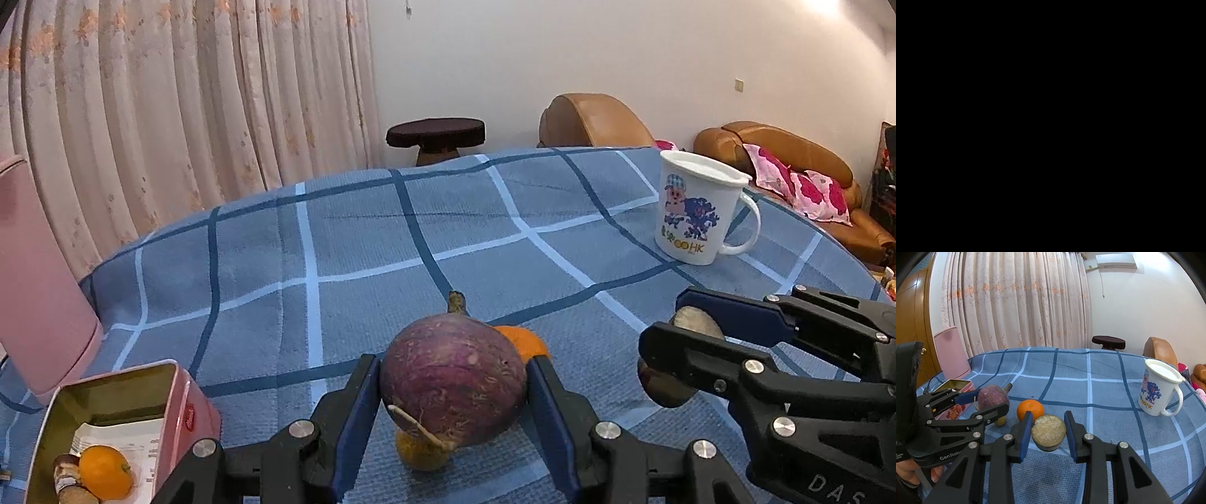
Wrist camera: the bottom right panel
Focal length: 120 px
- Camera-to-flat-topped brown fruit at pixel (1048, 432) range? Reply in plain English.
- Relative to the camera, the flat-topped brown fruit at pixel (1048, 432) sits at a depth of 9.9 cm.
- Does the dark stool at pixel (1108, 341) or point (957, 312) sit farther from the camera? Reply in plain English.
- Comparing point (957, 312) and the dark stool at pixel (1108, 341), the more distant object is the dark stool at pixel (1108, 341).
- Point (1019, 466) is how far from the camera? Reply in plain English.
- The estimated depth of point (1019, 466) from the camera is 13.3 cm.
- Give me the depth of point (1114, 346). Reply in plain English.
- Point (1114, 346) is at a depth of 163.0 cm.
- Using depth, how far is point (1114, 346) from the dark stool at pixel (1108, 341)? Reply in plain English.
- A string stretched from point (1114, 346) to the dark stool at pixel (1108, 341) would measure 12.5 cm.
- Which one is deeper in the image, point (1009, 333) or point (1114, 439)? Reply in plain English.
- Measured from the camera, the farther of point (1114, 439) and point (1009, 333) is point (1009, 333).
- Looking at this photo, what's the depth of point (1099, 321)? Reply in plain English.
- The camera depth at point (1099, 321) is 202.6 cm.
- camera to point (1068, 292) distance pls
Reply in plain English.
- The image puts point (1068, 292) at a depth of 149.1 cm.
